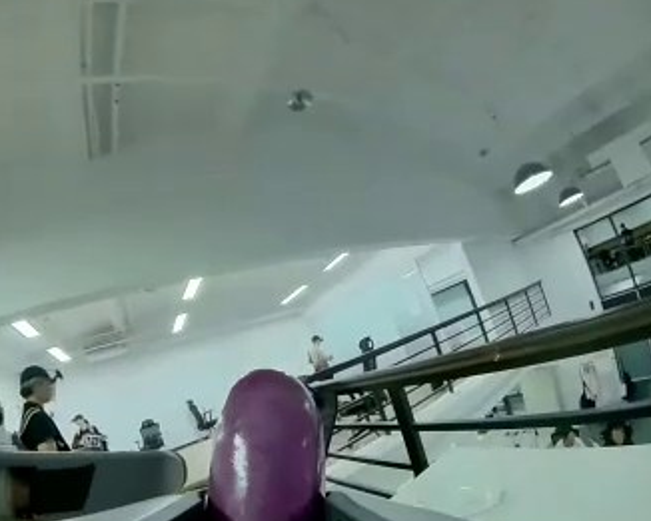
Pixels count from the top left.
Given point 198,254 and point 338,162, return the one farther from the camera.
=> point 338,162
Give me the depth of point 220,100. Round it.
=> 9 ft
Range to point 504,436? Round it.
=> 14 ft
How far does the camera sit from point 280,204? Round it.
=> 10 ft
